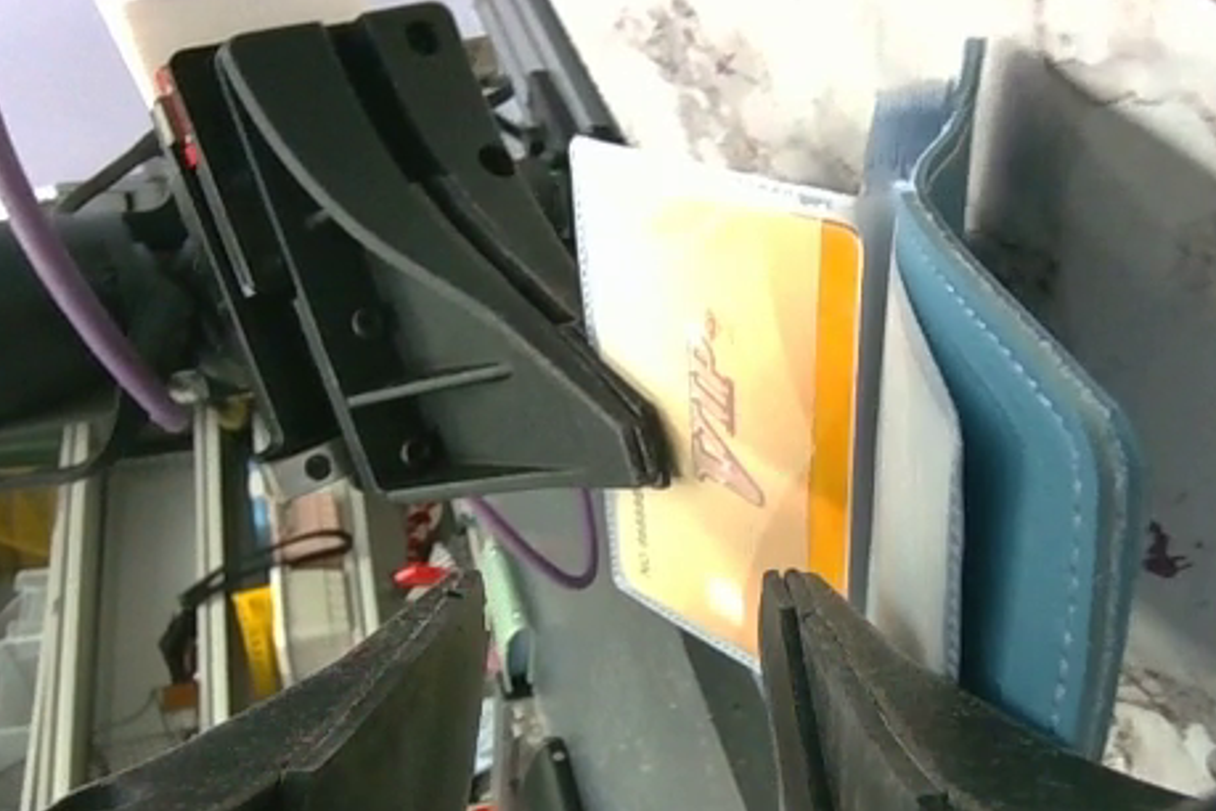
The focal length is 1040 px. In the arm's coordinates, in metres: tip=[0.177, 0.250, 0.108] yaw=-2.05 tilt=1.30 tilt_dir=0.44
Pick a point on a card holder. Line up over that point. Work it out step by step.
Card holder: at (1053, 470)
Spot straight below the gripper: (1169, 518)
Offset right in the picture ≈ 0.052 m, after correcting for the viewing angle (in raw pixels, the point is left of the landing spot)
Offset up in the picture ≈ 0.028 m
Picture right, in the arm's axes = (cos(yaw), sin(yaw)) = (cos(-2.05), sin(-2.05)) = (-0.461, -0.887)
Picture up, in the arm's axes = (-sin(yaw), cos(yaw)) = (0.887, -0.461)
Move = offset right * picture right + offset up * picture up = 0.052 * (-0.461, -0.887) + 0.028 * (0.887, -0.461) = (0.001, -0.059) m
Goal = tip + move = (0.177, 0.250) + (0.001, -0.059) = (0.178, 0.191) m
Length of the move = sqrt(0.001^2 + (-0.059)^2) = 0.059 m
Lined up before the move (within 0.02 m)? 0.059 >= 0.02, so no
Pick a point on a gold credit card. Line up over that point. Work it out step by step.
Gold credit card: at (724, 276)
Spot straight below the gripper: (1169, 518)
Offset right in the picture ≈ -0.011 m
Offset up in the picture ≈ 0.044 m
Picture right, in the arm's axes = (cos(yaw), sin(yaw)) = (cos(-2.05), sin(-2.05)) = (-0.461, -0.887)
Picture up, in the arm's axes = (-sin(yaw), cos(yaw)) = (0.887, -0.461)
Move = offset right * picture right + offset up * picture up = -0.011 * (-0.461, -0.887) + 0.044 * (0.887, -0.461) = (0.044, -0.011) m
Goal = tip + move = (0.177, 0.250) + (0.044, -0.011) = (0.221, 0.239) m
Length of the move = sqrt(0.044^2 + (-0.011)^2) = 0.045 m
Lined up before the move (within 0.02 m)? 0.045 >= 0.02, so no
